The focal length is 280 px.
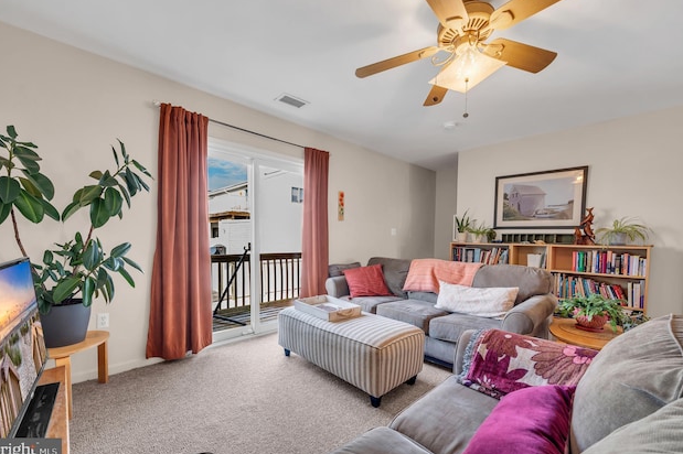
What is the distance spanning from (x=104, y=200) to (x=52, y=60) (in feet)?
3.69

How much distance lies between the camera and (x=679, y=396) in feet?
1.83

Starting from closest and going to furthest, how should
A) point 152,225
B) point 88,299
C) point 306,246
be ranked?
point 88,299, point 152,225, point 306,246

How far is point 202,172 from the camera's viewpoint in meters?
2.56

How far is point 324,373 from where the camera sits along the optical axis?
227cm

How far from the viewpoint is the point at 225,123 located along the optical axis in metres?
2.79

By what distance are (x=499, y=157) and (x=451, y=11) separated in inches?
125

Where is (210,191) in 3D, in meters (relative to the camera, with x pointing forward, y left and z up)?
(2.95, 1.40, 0.38)

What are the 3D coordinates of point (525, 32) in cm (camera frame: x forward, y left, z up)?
(185, -121, 128)

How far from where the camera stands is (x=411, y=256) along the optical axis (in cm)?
511

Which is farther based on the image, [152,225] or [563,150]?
[563,150]

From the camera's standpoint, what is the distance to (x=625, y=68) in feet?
7.27

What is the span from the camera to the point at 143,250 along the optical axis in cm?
233

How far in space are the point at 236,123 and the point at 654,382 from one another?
3.20 m

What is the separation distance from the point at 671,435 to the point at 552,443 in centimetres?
31

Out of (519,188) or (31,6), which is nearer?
(31,6)

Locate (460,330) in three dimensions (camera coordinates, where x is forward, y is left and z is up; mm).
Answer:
(2259, -960, -832)

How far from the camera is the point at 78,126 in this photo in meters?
2.05

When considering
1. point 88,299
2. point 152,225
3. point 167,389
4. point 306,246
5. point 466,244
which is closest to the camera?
point 88,299

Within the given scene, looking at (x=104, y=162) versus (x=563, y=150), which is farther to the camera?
(x=563, y=150)

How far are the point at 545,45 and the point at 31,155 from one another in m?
3.32

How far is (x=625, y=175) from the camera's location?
10.3ft

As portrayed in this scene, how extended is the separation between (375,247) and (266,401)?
2.92 meters
